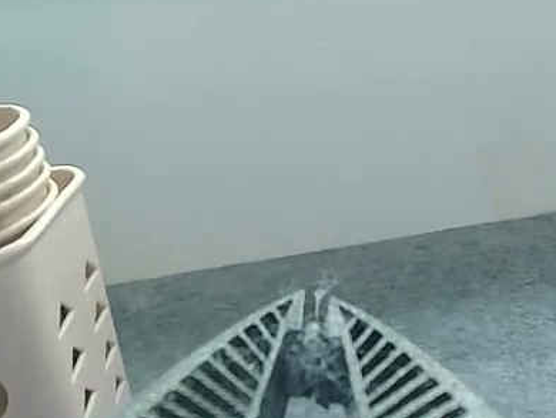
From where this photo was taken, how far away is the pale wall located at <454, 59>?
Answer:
approximately 17.6 in
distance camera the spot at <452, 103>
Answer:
approximately 18.2 in
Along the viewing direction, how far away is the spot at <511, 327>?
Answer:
approximately 14.8 in
